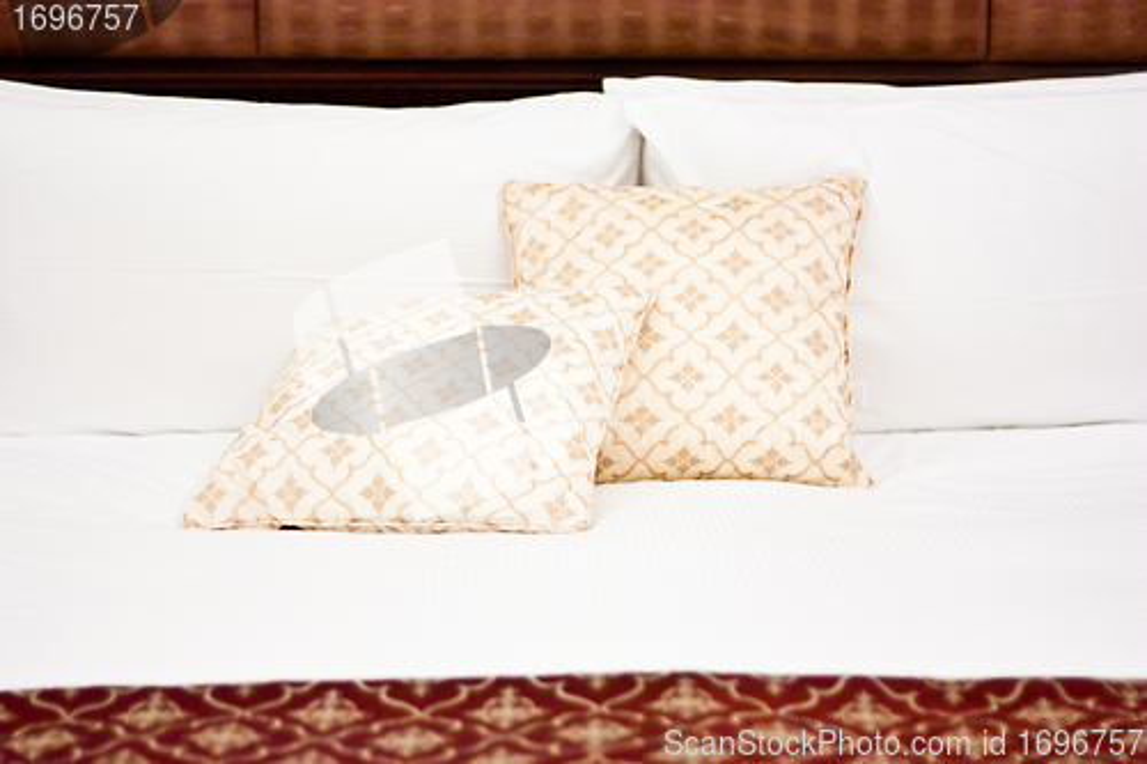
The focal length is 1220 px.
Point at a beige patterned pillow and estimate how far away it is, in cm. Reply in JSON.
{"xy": [434, 421], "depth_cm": 125.7}
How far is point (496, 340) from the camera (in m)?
1.32
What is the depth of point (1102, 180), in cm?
153.9
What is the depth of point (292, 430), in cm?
127.5
